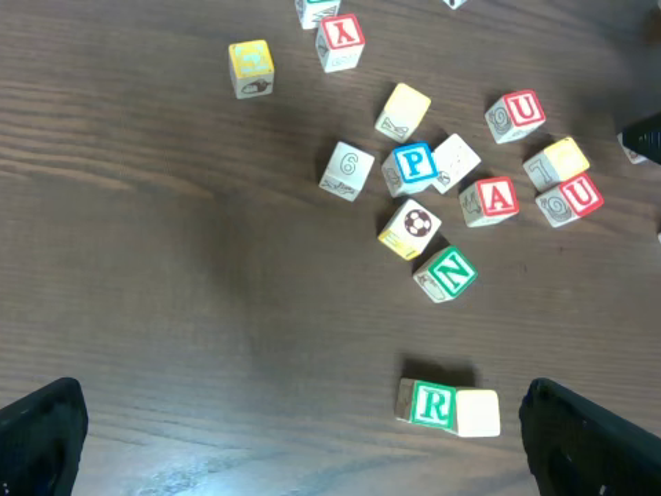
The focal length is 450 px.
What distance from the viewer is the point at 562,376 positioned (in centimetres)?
36.0

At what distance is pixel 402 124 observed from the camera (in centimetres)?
35.8

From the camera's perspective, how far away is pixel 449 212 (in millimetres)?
374

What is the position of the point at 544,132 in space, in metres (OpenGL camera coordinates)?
(0.189, 0.102, -0.410)

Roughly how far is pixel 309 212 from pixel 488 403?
0.186 meters

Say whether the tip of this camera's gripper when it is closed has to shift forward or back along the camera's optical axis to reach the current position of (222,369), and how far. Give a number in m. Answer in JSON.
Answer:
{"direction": "forward", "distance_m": 0.217}

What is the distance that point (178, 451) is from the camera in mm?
294

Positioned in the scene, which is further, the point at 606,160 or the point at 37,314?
the point at 606,160

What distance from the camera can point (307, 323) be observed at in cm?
33.1

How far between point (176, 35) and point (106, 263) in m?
0.199

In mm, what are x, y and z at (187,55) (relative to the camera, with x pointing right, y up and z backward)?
(-119, 159, -362)

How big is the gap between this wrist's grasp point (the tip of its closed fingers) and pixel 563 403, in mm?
52

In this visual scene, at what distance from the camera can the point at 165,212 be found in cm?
32.9

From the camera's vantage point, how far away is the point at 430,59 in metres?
0.406

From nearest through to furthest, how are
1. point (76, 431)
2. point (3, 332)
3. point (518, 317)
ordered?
point (76, 431) < point (3, 332) < point (518, 317)

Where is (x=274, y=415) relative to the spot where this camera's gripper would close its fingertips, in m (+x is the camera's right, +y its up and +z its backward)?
(-0.032, -0.084, -0.217)

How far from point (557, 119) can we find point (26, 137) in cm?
44.5

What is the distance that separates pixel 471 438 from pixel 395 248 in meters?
0.150

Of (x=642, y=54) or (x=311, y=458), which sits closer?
(x=311, y=458)

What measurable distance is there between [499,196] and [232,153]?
0.687 ft

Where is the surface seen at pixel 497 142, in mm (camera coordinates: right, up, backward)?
(144, 91, -398)

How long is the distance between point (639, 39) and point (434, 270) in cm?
34.3

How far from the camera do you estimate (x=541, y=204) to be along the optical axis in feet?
1.269

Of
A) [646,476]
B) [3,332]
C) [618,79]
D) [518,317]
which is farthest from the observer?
[618,79]

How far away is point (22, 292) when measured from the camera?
0.297m

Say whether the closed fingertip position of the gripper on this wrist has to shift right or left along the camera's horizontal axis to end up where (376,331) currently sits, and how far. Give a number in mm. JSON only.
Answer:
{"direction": "right", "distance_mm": 42}

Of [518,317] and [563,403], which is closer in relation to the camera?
[563,403]
